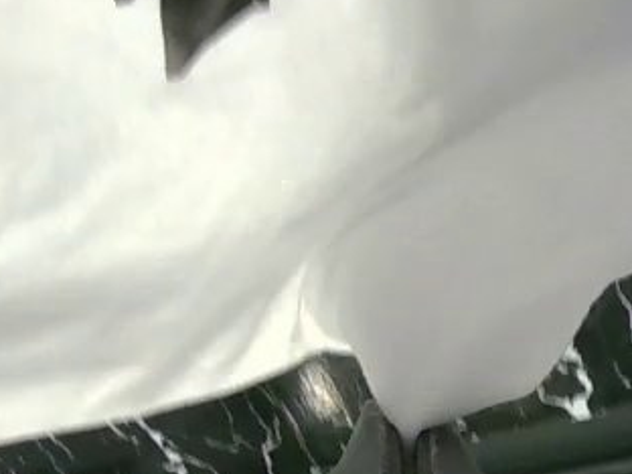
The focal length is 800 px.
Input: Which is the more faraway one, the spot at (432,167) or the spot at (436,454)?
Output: spot at (432,167)
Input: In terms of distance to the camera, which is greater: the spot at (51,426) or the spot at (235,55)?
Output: spot at (51,426)
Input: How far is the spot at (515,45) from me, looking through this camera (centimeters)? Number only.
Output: 27.5
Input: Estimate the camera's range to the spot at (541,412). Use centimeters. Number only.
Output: 33.4
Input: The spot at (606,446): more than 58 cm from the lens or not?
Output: No.
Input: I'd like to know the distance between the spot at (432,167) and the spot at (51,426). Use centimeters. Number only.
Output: 21.8
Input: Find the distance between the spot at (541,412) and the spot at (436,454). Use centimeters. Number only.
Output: 24.3
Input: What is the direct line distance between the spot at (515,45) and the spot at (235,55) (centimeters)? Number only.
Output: 10.6
